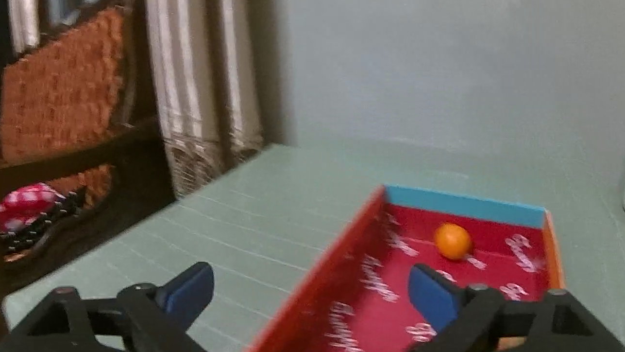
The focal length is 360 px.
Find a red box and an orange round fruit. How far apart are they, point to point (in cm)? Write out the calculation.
Red box: at (350, 314), depth ≈ 26.5 cm
Orange round fruit: at (452, 239), depth ≈ 30.3 cm
Gap across the image ≈ 10.8 cm
Depth gap = 30.3 - 26.5 = 3.8 cm
Distance = √(gap across the image² + depth gap²) = √(10.8² + 3.8²) = 11.4 cm
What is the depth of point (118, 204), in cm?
68.5
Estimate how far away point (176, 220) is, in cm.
42.3
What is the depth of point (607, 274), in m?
0.257
